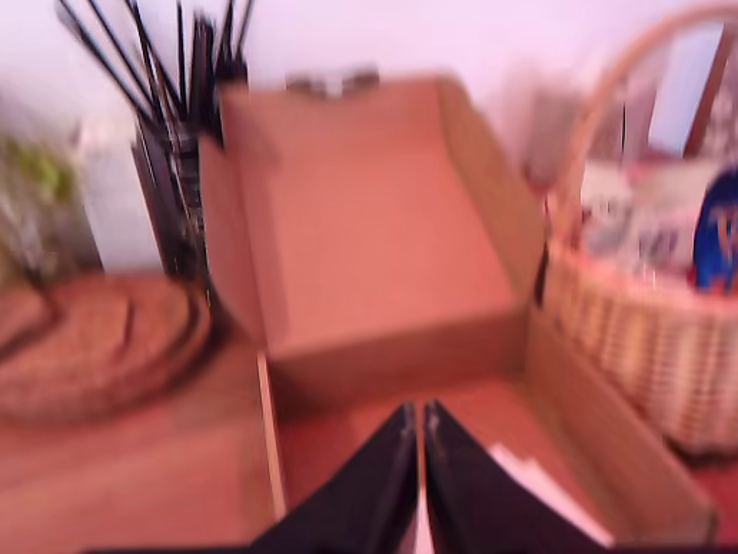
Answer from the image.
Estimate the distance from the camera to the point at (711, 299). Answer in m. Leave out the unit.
0.358
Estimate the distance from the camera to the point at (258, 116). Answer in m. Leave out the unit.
0.525
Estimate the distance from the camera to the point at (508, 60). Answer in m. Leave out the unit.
0.782
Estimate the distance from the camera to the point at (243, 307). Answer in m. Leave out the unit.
0.404
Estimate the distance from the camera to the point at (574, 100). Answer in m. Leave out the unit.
0.744
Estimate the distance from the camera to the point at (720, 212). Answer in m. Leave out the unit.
0.359
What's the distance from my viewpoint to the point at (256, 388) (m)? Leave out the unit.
0.447
